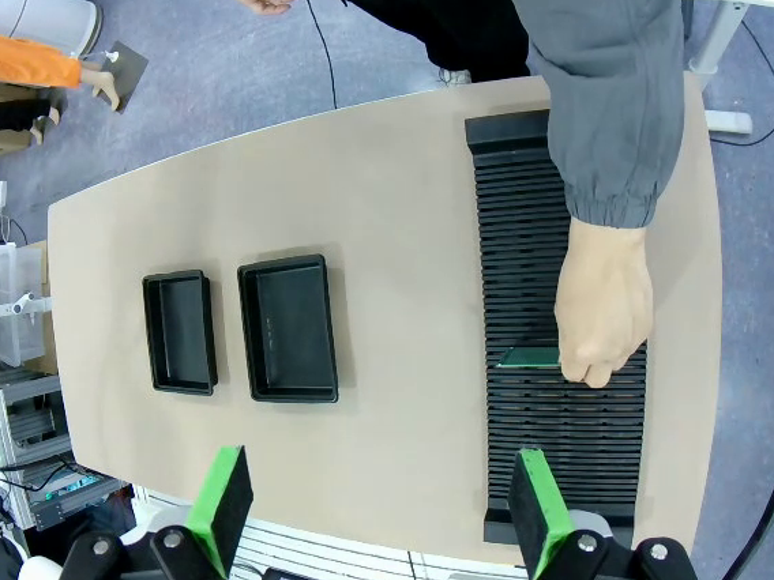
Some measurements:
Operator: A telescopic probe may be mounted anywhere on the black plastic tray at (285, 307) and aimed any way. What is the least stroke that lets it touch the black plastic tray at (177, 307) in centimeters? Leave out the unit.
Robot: 6.6
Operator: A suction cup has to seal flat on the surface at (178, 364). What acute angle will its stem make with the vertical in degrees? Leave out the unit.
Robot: 1
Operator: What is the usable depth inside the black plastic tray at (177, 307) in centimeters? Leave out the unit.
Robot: 2.9
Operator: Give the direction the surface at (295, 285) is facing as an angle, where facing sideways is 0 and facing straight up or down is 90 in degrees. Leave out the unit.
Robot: 89
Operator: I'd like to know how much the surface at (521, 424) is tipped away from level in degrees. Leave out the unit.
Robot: 1
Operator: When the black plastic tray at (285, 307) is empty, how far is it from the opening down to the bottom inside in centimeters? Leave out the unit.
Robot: 2.9
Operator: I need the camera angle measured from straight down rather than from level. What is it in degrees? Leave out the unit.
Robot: 23
